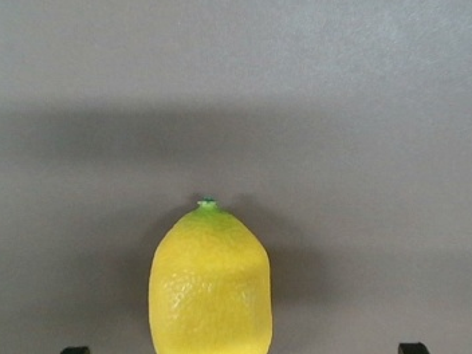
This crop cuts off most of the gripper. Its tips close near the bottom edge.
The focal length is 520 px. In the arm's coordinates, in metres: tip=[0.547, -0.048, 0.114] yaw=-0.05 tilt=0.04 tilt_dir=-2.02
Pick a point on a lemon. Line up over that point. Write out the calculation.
Lemon: at (211, 288)
Spot straight below the gripper: (259, 261)
Gap right in the picture: about -0.020 m
Gap up in the picture: about -0.005 m
Picture right, in the arm's axes = (cos(yaw), sin(yaw)) = (cos(-0.05), sin(-0.05)) = (0.999, -0.050)
Picture up, in the arm's axes = (-sin(yaw), cos(yaw)) = (0.050, 0.999)
Move = gap right * picture right + gap up * picture up = -0.020 * (0.999, -0.050) + (-0.005) * (0.050, 0.999) = (-0.020, -0.004) m
Goal = tip + move = (0.547, -0.048) + (-0.020, -0.004) = (0.527, -0.052) m
Length of the move = sqrt((-0.020)^2 + (-0.004)^2) = 0.02040 m
Lined up before the move (within 0.02 m)? 0.02040 >= 0.02, so no
